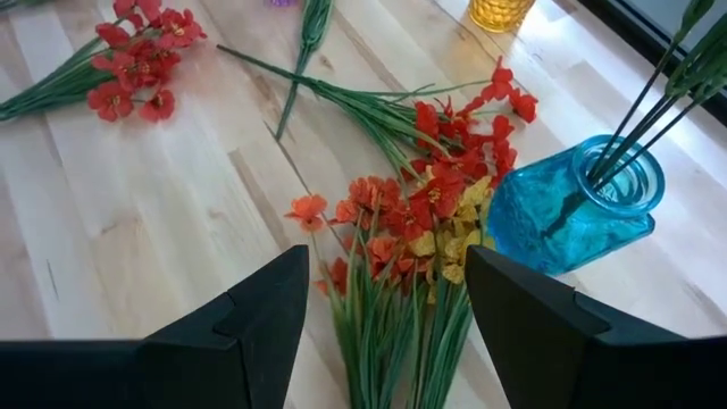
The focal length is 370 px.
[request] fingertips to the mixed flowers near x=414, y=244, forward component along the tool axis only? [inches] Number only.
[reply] 5.4
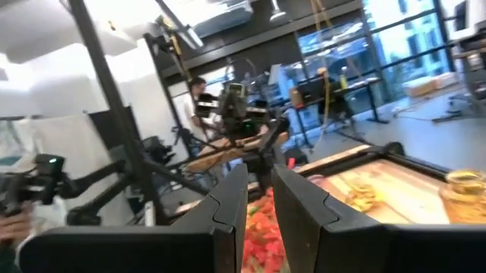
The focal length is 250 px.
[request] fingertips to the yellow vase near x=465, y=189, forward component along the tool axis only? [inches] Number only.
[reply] 7.5
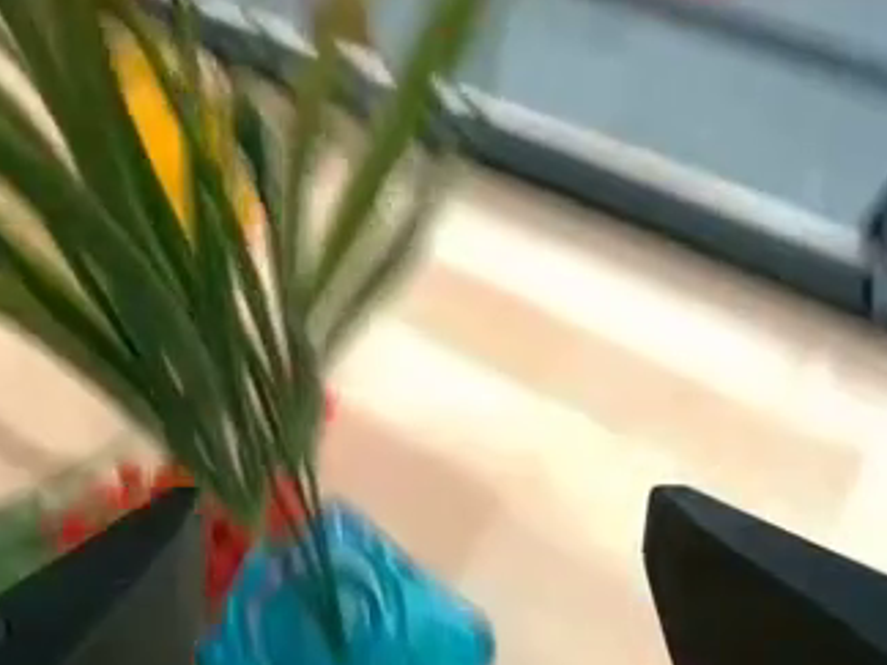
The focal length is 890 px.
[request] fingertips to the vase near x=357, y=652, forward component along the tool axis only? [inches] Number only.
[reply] 3.5
